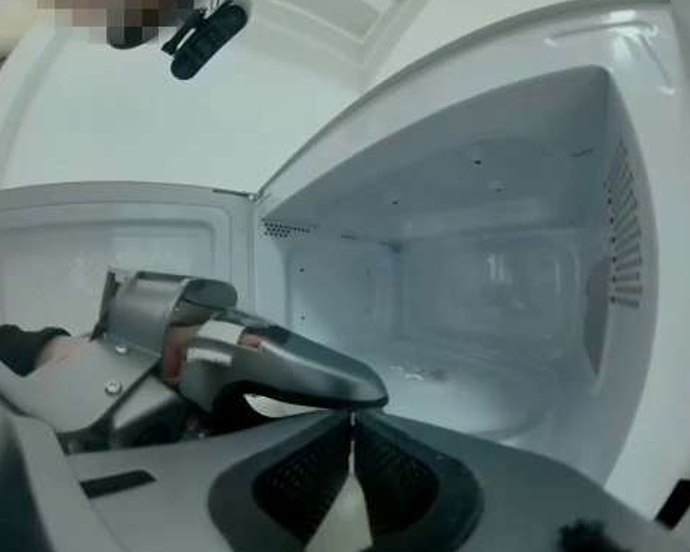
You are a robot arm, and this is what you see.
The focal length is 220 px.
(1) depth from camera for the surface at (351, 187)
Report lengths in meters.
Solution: The depth is 0.156 m.
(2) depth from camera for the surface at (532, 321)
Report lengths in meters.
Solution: The depth is 0.239 m.
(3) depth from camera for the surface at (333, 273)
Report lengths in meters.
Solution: The depth is 0.321 m.
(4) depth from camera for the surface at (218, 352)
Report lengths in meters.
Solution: The depth is 0.091 m.
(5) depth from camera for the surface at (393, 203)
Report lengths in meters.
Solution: The depth is 0.248 m.
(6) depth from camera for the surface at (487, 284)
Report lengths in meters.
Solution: The depth is 0.288 m.
